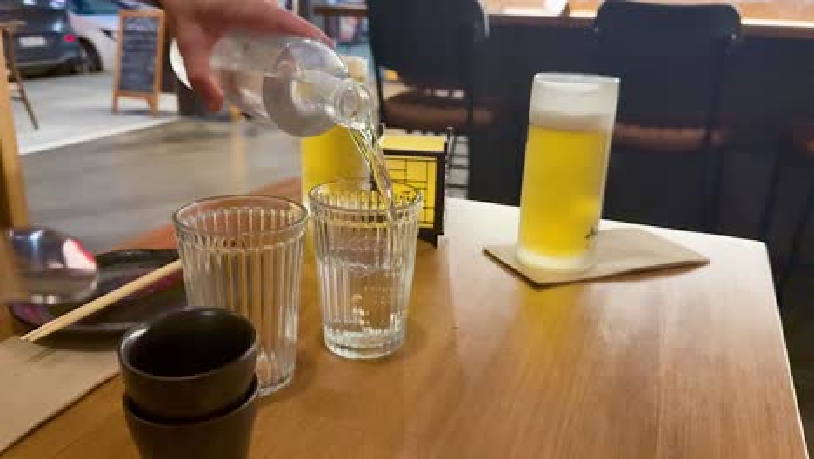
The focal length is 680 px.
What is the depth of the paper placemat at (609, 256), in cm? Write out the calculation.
Endpoints: (483, 247), (708, 262)
Physical span ~ 26.1 cm
Apparent span = sqrt((708 - 483)**2 + (262 - 247)**2) = 225 px
Depth = focal length * physical span / apparent span = 680 * 26.1 / 225 = 78.9 cm
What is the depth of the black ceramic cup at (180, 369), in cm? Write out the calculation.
Endpoints: (118, 362), (256, 362)
Physical span ~ 7.4 cm
Apparent span = 256 - 118 = 138 px
Depth = focal length * physical span / apparent span = 680 * 7.4 / 138 = 36.5 cm
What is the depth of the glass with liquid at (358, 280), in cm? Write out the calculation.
Endpoints: (365, 180), (365, 359)
Physical span ~ 14.9 cm
Apparent span = 359 - 180 = 179 px
Depth = focal length * physical span / apparent span = 680 * 14.9 / 179 = 56.6 cm
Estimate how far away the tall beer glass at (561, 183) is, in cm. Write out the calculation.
Endpoints: (577, 74), (555, 271)
Physical span ~ 21.2 cm
Apparent span = sqrt((577 - 555)**2 + (271 - 74)**2) = 198 px
Depth = focal length * physical span / apparent span = 680 * 21.2 / 198 = 72.8 cm
